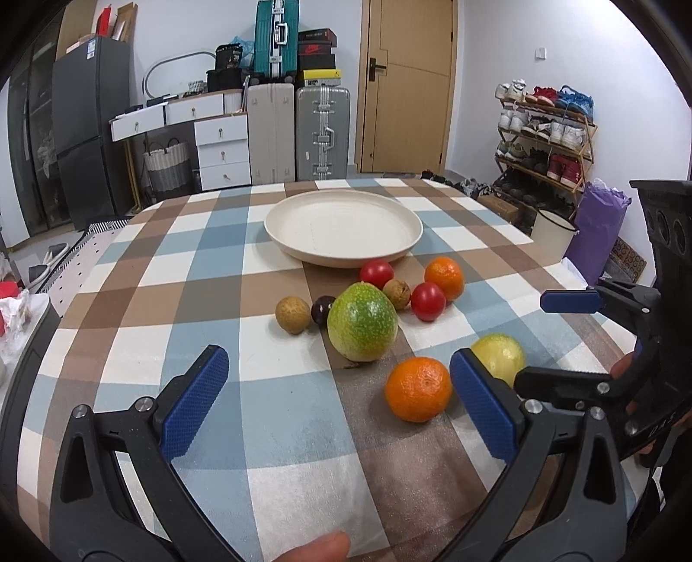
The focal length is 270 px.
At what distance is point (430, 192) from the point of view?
607mm

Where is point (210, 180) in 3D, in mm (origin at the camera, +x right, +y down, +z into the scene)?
(-966, -690, 1770)

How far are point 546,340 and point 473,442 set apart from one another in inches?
5.76

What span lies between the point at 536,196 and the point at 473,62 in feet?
5.238

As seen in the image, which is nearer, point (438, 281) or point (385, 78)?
point (438, 281)

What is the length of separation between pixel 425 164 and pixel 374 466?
2948 mm

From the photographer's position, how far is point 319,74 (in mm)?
1526

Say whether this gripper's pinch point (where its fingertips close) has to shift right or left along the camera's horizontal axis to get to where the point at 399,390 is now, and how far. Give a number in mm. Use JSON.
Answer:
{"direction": "right", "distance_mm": 41}

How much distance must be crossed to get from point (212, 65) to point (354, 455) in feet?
8.364

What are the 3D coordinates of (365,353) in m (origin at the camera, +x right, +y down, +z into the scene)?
(0.020, 0.061, 0.191)

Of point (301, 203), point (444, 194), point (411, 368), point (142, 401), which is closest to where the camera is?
point (142, 401)

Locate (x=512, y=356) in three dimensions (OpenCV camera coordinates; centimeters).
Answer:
(12.6, 6.2, 15.6)

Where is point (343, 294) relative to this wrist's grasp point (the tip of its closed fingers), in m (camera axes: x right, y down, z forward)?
(0.004, -0.017, 0.079)

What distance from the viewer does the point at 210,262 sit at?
1.078 feet

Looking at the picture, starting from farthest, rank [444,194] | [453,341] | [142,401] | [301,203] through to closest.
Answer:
1. [444,194]
2. [301,203]
3. [453,341]
4. [142,401]

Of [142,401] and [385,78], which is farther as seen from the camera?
[385,78]

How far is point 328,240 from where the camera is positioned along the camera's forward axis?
37.6cm

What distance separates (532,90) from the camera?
1272 millimetres

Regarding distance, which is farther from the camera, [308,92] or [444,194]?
[308,92]

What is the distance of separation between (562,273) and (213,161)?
6.704 ft

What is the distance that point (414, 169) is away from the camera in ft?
8.662

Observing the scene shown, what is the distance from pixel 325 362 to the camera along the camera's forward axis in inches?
8.46

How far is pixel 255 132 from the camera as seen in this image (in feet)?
5.334

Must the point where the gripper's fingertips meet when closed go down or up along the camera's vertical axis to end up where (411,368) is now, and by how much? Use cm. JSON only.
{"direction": "down", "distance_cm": 3.1}

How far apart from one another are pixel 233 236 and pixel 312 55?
1835 mm

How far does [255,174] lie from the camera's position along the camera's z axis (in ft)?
5.944

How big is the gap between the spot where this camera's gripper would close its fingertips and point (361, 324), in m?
0.059
